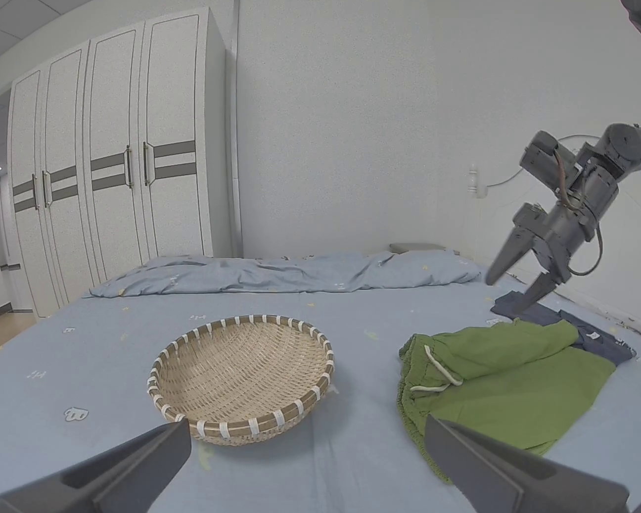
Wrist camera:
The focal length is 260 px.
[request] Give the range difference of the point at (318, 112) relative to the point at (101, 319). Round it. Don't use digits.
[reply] One hundred sixteen centimetres
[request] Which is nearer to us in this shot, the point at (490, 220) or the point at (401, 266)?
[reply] The point at (401, 266)
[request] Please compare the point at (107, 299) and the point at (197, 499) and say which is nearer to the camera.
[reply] The point at (197, 499)
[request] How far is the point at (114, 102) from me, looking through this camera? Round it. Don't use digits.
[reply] One hundred eleven centimetres
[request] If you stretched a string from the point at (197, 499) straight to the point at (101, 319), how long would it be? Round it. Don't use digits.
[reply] Seventy centimetres
